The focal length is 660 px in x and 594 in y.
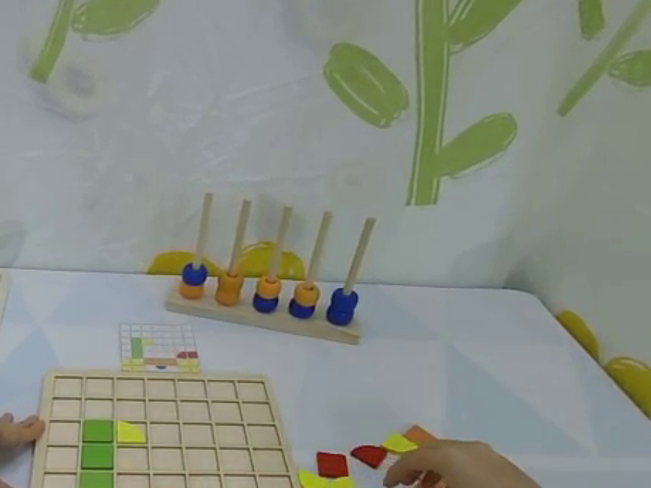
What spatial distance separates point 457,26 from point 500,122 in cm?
14.1

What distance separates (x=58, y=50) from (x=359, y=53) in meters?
0.32

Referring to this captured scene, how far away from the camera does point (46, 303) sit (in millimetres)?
682

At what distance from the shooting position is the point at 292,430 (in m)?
0.61

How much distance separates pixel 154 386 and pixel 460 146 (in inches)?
18.39

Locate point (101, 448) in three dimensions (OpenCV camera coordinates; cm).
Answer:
(-18.5, 19.3, 53.3)

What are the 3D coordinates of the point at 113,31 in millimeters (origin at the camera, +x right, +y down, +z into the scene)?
(-210, -238, 640)

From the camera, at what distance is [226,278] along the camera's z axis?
0.74 meters

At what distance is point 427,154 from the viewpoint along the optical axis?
0.82 metres

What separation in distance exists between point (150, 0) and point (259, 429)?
46.7cm

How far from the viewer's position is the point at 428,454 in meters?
0.53

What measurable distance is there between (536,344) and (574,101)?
1.024 feet

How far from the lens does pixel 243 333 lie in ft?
2.37

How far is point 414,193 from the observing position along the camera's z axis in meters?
0.85

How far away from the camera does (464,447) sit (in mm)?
515

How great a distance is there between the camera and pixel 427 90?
78.5 centimetres

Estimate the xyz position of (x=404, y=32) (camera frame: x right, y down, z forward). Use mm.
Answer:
(79, -246, 741)
